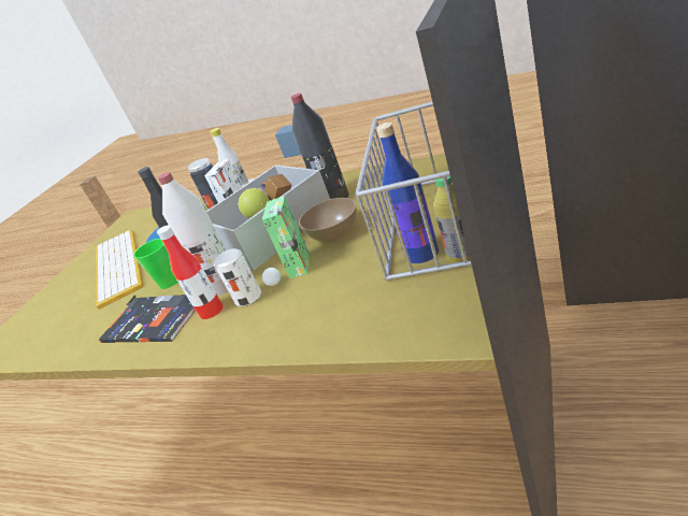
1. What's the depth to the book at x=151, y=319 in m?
The book at x=151, y=319 sits about 1.3 metres away.
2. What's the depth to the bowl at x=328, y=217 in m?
The bowl at x=328, y=217 sits about 1.4 metres away.
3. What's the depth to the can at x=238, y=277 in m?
The can at x=238, y=277 sits about 1.2 metres away.
